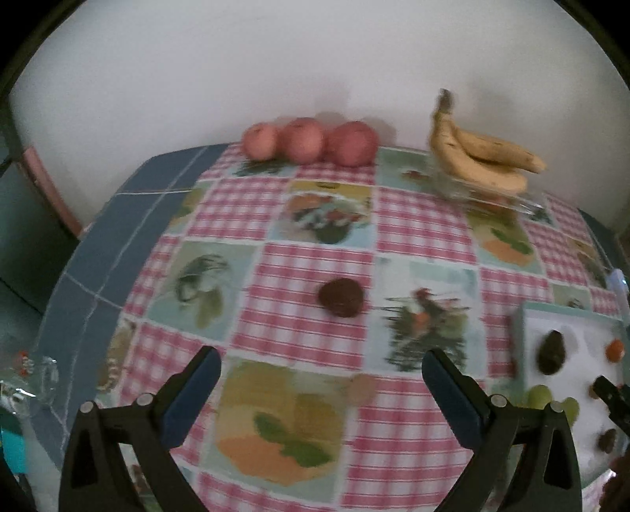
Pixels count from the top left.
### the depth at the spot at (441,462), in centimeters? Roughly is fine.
It's 14 centimeters away.

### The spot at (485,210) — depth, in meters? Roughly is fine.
It's roughly 0.29 meters from the lens.

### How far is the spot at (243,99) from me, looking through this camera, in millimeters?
Approximately 360 millimeters.

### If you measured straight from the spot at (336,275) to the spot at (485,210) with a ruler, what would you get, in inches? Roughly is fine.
I get 10 inches.

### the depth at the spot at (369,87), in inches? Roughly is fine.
Looks like 12 inches.

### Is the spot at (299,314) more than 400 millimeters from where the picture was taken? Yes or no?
no

